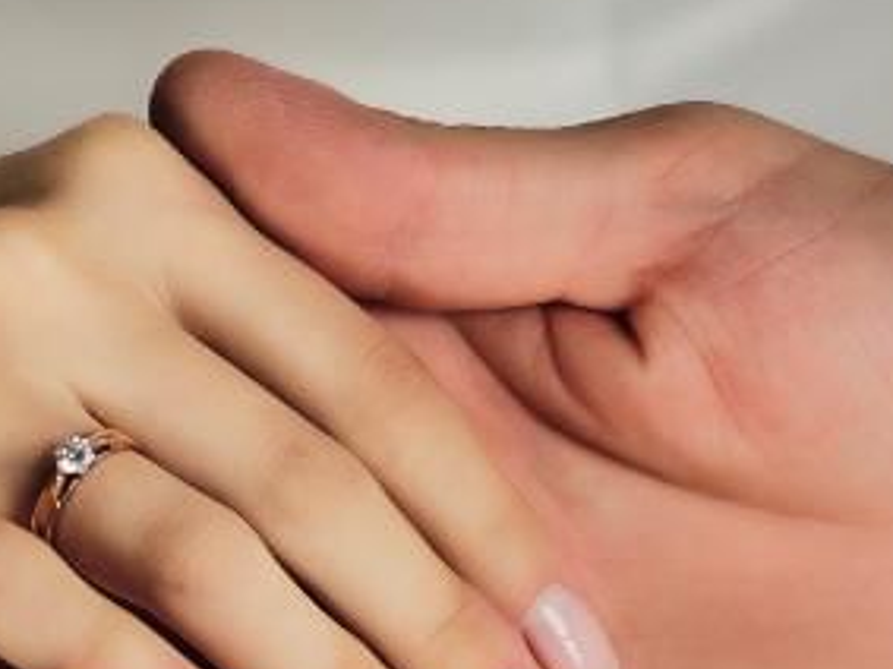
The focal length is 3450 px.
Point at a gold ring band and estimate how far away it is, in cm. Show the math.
Position in the image: (74, 474)
Edge pixels: (33, 531), (105, 430)
Size in pixels = sqrt((105 - 33)^2 + (531 - 430)^2) = 124 px
Real size ≈ 1.5 cm
Depth = focal length * real size / size in pixels = 3450 * 1.5 / 124 = 41.7 cm
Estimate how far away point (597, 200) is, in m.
0.435
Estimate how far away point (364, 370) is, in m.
0.424
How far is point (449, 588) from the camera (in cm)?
41.6
